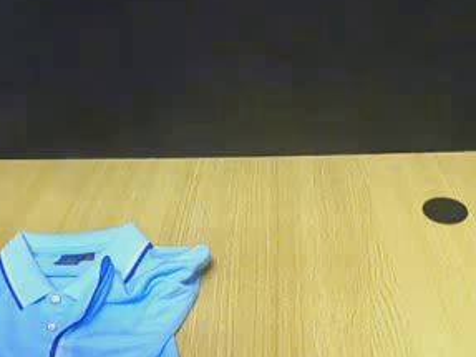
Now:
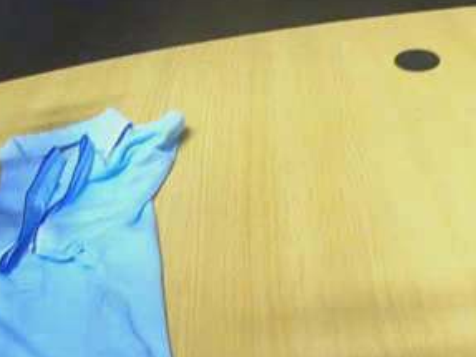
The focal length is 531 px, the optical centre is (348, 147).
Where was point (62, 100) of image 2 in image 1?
[75, 205]
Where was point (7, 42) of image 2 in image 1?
[23, 121]
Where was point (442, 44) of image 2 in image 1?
[469, 187]
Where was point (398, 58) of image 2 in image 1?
[426, 202]
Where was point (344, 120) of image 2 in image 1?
[371, 270]
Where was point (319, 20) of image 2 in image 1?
[348, 147]
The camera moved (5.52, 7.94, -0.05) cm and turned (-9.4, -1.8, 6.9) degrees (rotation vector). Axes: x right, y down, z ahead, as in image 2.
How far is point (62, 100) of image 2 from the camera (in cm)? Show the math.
In image 1: (75, 205)
Lens distortion: too large to triangulate
Depth ≈ 63.2 cm
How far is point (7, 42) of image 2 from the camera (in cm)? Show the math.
In image 1: (23, 121)
Lens distortion: too large to triangulate
Depth ≈ 64.4 cm
